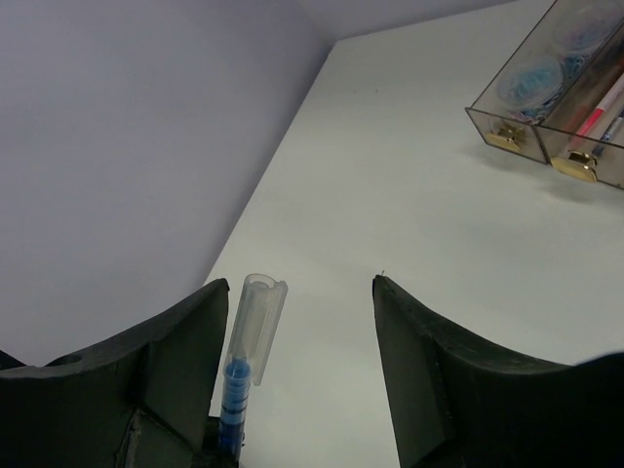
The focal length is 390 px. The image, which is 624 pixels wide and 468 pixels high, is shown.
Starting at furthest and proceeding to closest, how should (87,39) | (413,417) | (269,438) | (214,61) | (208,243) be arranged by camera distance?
(208,243), (214,61), (87,39), (269,438), (413,417)

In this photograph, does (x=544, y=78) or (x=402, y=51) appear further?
(x=402, y=51)

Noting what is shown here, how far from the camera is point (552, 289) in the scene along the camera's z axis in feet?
1.097

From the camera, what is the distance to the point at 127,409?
6.9 cm

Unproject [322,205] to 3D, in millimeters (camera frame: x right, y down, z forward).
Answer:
(13, -47, 580)

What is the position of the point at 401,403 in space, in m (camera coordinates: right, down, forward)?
(0.024, 0.045, 0.104)

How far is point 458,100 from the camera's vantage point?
0.498m

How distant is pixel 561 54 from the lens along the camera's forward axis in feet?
1.217

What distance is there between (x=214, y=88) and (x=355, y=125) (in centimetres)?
25.3

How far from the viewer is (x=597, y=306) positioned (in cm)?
30.8

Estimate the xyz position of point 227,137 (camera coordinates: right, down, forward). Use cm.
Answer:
(-15.4, -17.8, 69.2)

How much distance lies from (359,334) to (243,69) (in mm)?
510

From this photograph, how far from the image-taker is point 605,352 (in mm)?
292

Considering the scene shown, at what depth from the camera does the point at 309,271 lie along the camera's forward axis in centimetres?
53.6

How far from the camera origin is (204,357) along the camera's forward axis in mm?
116

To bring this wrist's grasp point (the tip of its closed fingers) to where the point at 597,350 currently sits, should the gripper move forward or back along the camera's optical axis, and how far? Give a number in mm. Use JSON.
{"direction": "forward", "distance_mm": 147}

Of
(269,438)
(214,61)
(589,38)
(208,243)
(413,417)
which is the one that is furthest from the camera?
(208,243)

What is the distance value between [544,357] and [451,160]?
0.243 m

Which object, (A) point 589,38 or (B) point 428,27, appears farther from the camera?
(B) point 428,27

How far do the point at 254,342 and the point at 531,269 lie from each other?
309mm

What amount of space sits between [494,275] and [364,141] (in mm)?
295

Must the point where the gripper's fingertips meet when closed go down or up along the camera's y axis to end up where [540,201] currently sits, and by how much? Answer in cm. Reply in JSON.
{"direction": "up", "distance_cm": 5.4}

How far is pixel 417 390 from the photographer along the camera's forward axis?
0.285 ft

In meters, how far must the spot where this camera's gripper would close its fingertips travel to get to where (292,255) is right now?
0.425

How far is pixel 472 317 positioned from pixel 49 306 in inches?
22.75

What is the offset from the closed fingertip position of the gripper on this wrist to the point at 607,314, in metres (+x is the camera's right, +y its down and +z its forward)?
(0.238, 0.042, 0.152)

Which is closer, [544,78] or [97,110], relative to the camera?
[544,78]
